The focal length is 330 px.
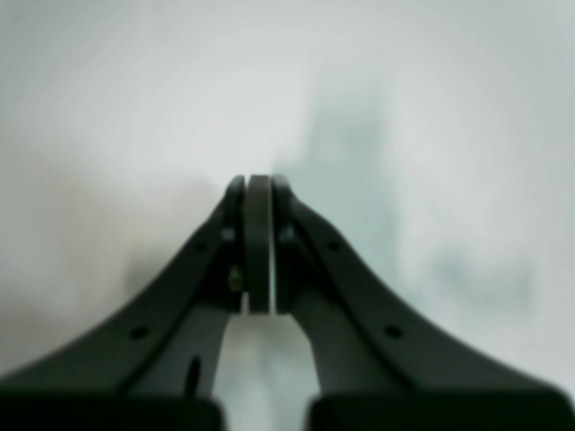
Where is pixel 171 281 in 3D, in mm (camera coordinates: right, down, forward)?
(-25, 14, 70)

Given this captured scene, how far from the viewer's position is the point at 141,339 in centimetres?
5.5

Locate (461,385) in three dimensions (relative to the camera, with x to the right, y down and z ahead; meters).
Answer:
(0.025, 0.025, 0.049)

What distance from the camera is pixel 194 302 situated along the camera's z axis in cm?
6.6

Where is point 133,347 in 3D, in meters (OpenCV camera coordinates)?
(-0.026, 0.022, 0.053)

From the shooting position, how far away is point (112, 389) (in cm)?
4.5

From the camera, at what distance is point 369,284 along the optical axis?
0.071 m

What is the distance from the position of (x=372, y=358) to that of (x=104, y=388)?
0.138ft

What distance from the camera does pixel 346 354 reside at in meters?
0.067

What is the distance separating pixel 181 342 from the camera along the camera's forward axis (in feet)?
0.200

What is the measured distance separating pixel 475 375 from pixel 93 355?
60mm

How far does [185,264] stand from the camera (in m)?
0.075

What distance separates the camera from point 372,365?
57mm

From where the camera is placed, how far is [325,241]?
3.31 inches

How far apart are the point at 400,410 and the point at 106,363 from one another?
0.141 feet
